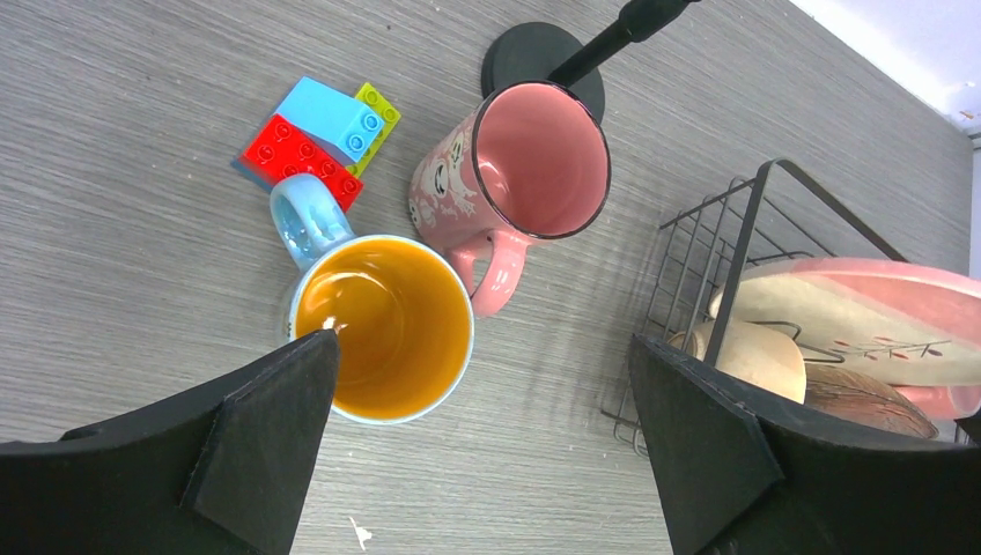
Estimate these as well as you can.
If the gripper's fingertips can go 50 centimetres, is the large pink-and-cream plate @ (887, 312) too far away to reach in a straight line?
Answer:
no
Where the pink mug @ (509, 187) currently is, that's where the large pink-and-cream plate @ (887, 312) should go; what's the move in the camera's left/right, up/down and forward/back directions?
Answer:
left: 24.9 centimetres, up: 9.0 centimetres, forward: 4.3 centimetres
